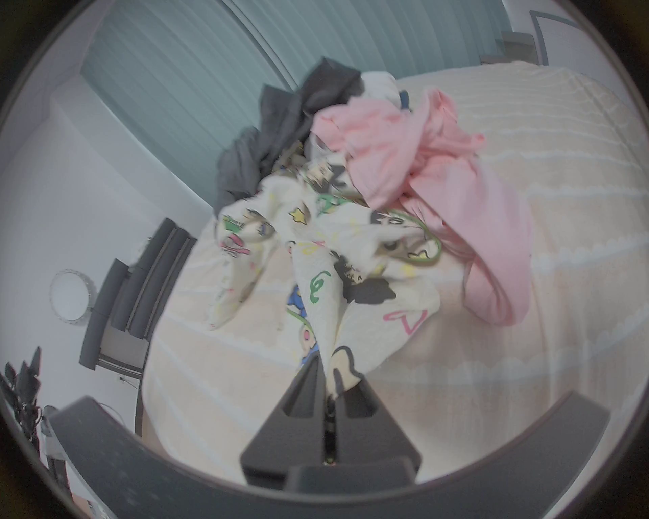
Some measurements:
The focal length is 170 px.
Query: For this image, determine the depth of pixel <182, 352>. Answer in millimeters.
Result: Maybe 247 mm.
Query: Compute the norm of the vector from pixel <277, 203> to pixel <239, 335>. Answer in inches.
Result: About 7.0 in.
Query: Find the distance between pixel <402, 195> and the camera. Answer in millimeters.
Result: Roughly 150 mm from the viewpoint.
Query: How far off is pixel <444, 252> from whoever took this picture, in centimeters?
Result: Roughly 13.0 cm from the viewpoint.
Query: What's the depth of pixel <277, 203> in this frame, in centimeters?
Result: About 22.4 cm.
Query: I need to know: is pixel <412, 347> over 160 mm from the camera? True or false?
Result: False
